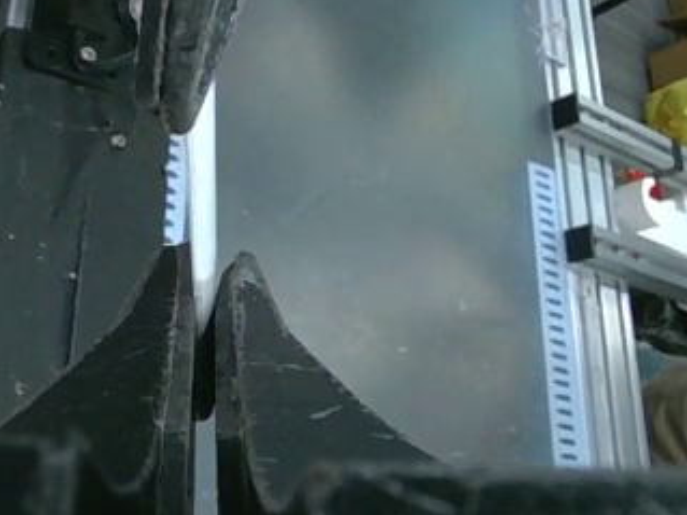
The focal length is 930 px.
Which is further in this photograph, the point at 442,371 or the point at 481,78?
the point at 481,78

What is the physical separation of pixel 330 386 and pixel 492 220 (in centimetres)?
68.7

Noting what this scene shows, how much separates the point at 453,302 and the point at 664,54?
95.07 inches

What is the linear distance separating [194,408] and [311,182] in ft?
1.823

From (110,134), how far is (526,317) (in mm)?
381

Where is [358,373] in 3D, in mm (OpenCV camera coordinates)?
(7, 75, 631)

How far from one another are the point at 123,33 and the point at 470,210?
323 millimetres

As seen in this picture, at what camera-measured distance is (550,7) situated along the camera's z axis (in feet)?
3.013

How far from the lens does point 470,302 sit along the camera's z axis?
0.727 meters

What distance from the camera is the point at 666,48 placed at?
9.523 ft

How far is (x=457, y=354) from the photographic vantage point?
0.703 metres

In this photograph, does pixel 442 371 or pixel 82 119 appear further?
pixel 442 371

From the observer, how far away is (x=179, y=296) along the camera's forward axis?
0.120 m

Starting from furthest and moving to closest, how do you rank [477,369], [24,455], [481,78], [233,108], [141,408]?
[481,78] > [477,369] > [233,108] > [141,408] > [24,455]

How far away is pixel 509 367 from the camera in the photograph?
73.8 cm

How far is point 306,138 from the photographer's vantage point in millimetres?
650

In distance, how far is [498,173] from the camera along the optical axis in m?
0.792

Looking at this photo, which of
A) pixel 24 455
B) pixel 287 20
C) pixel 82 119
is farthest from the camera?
pixel 287 20

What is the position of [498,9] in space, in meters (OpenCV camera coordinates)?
(0.139, -0.226, 0.856)

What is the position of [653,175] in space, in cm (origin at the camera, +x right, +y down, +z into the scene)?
(29.3, -8.1, 94.3)

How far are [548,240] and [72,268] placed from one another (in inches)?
17.64

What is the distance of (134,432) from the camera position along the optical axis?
7.9 centimetres

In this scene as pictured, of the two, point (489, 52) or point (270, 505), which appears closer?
point (270, 505)
